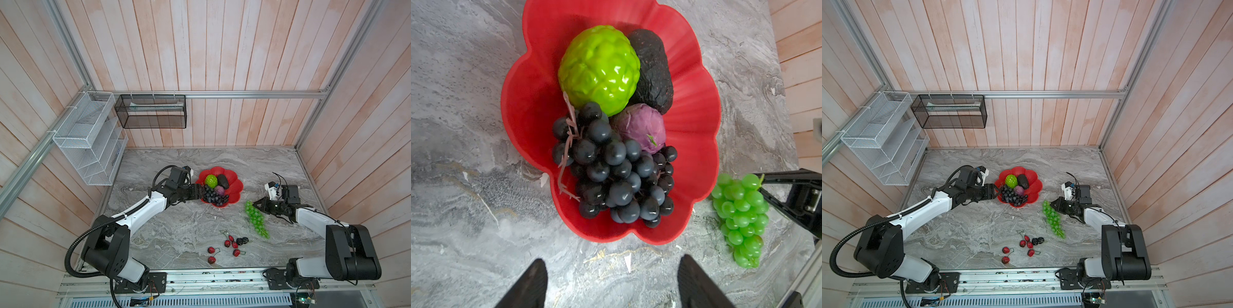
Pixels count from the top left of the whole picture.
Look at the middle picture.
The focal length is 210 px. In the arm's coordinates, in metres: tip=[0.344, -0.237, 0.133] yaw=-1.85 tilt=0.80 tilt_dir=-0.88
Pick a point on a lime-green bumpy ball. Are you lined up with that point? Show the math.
Lime-green bumpy ball: at (599, 67)
Where the gripper would land, going straight down: (545, 228)
Error right in the image: about 0.017 m
Error up in the image: about 0.120 m
Image right, in the arm's axes = (cos(yaw), sin(yaw)) = (cos(-1.85), sin(-1.85)) = (-0.276, -0.961)
Image up, in the arm's axes = (-sin(yaw), cos(yaw)) = (0.961, -0.276)
Move = error right * image right + error up * image up = 0.017 * (-0.276, -0.961) + 0.120 * (0.961, -0.276) = (0.111, -0.049) m
Goal = tip + move = (0.344, -0.237) + (0.111, -0.049) = (0.455, -0.286) m
Distance to move = sqrt(0.111^2 + (-0.049)^2) = 0.121 m
Lined up (within 0.02 m)? 0.121 >= 0.02, so no
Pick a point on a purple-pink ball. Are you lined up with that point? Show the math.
Purple-pink ball: at (642, 127)
Where the gripper would land, going straight down: (545, 228)
Error right in the image: about 0.073 m
Error up in the image: about 0.087 m
Image right, in the arm's axes = (cos(yaw), sin(yaw)) = (cos(-1.85), sin(-1.85)) = (-0.276, -0.961)
Image up, in the arm's axes = (-sin(yaw), cos(yaw)) = (0.961, -0.276)
Move = error right * image right + error up * image up = 0.073 * (-0.276, -0.961) + 0.087 * (0.961, -0.276) = (0.063, -0.094) m
Goal = tip + move = (0.344, -0.237) + (0.063, -0.094) = (0.407, -0.331) m
Distance to move = sqrt(0.063^2 + (-0.094)^2) = 0.113 m
Lined up (within 0.02 m)? 0.113 >= 0.02, so no
